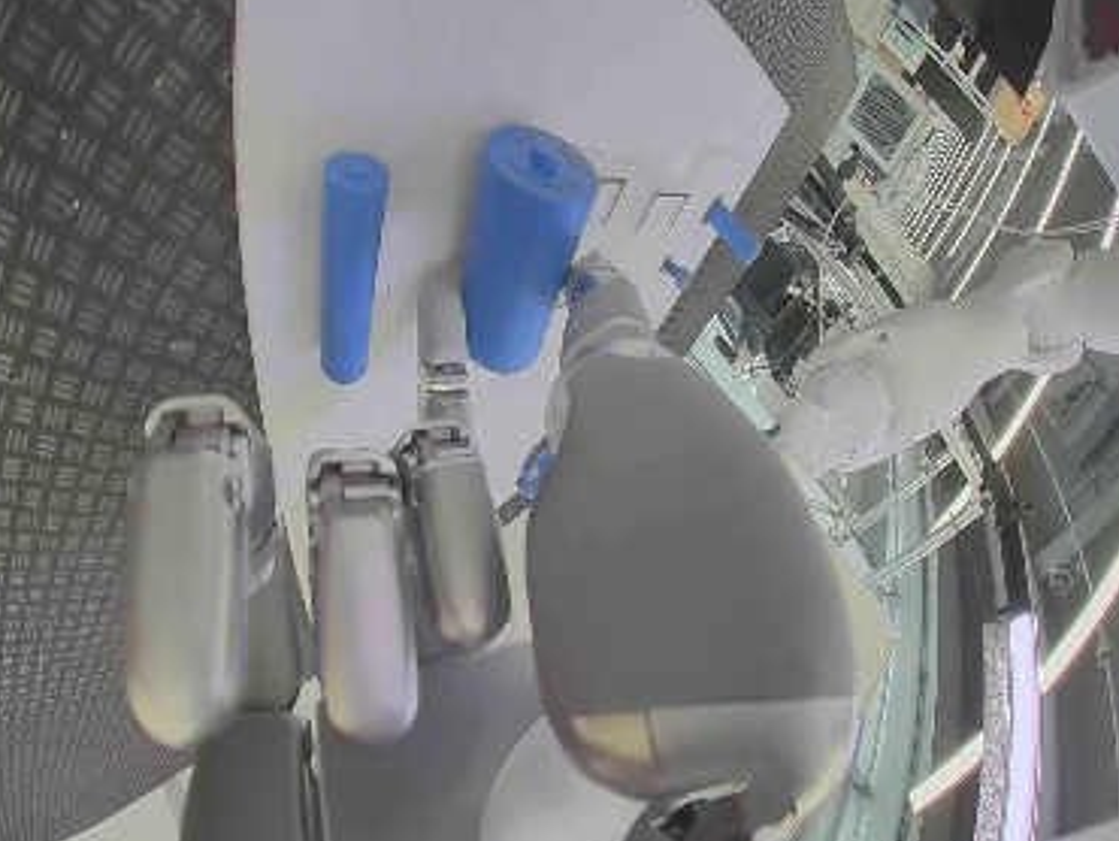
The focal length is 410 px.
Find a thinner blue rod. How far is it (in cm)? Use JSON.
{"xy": [346, 264], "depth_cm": 8.4}
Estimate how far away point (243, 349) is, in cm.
9.6
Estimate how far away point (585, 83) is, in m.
0.115
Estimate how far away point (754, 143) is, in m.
0.259
